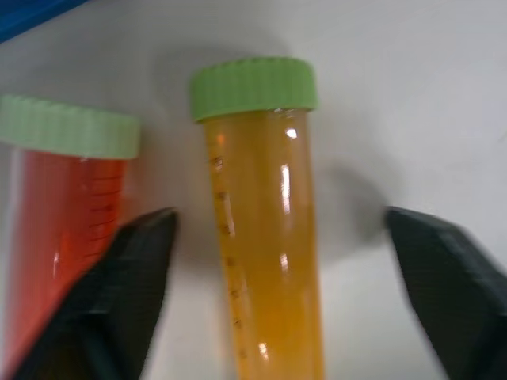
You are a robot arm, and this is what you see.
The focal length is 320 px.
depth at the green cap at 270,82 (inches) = 3
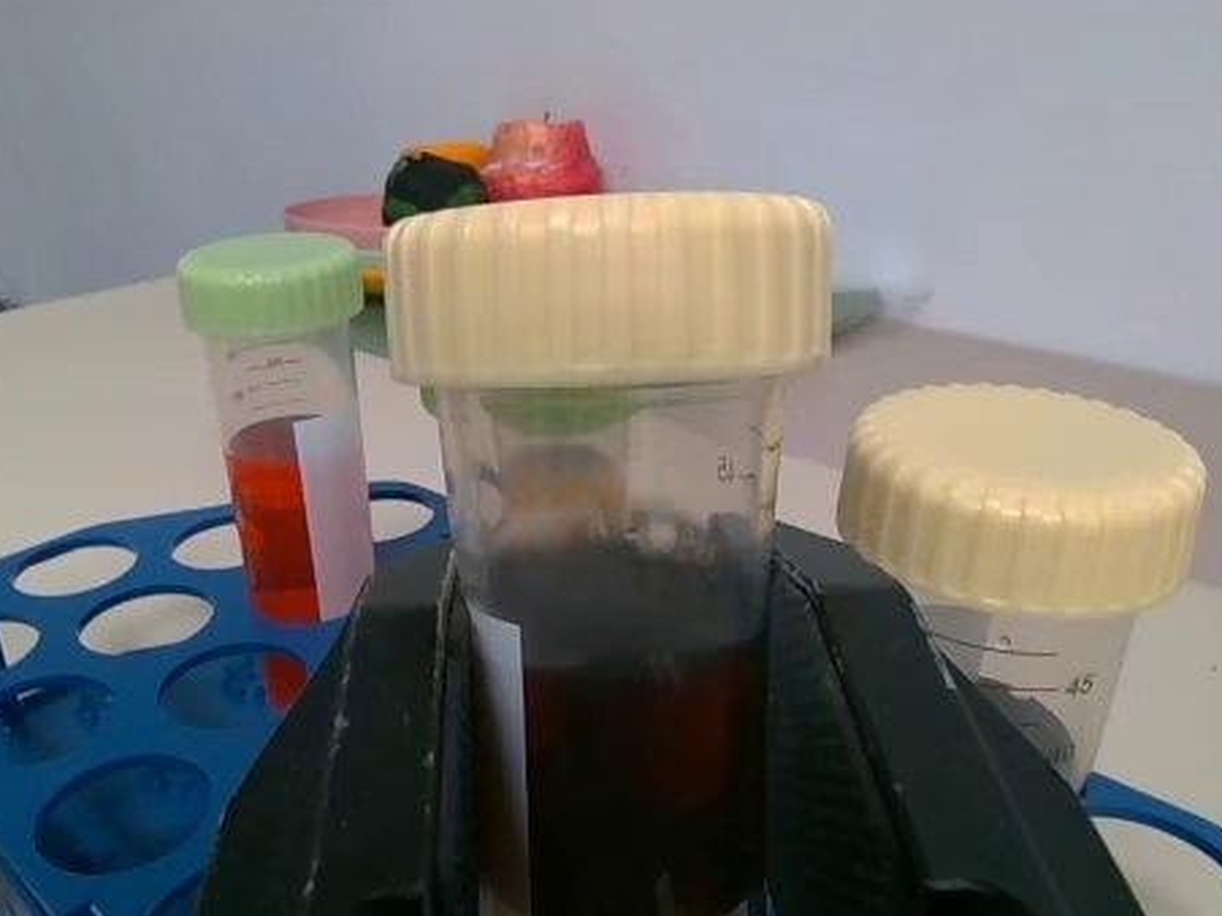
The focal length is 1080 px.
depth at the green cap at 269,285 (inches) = 8
